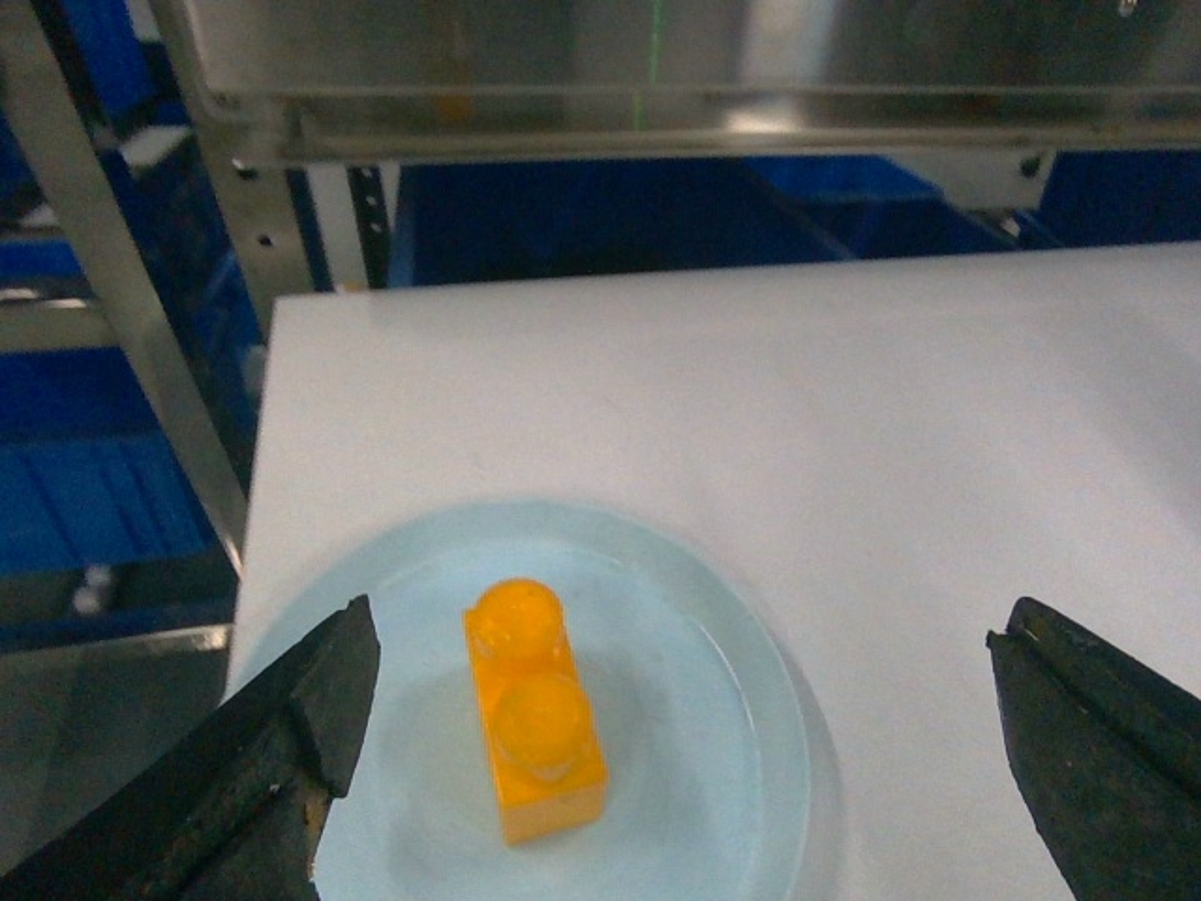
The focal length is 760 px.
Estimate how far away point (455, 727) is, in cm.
24.8
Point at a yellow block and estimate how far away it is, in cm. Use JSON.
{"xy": [535, 712], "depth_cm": 19.6}
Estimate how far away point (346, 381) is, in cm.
36.5
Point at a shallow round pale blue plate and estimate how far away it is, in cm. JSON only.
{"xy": [682, 671], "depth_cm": 26.8}
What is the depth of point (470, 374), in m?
0.375
